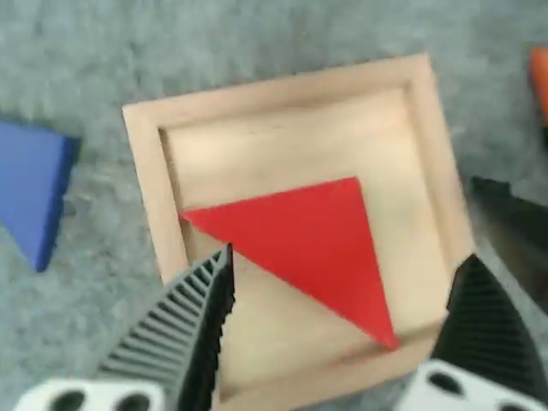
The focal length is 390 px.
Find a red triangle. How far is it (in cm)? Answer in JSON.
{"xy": [318, 239], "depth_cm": 14.4}
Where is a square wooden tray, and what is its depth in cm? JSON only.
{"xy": [274, 85], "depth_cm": 14.6}
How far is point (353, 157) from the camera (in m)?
0.16
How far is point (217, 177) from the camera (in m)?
0.15
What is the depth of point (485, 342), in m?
0.08
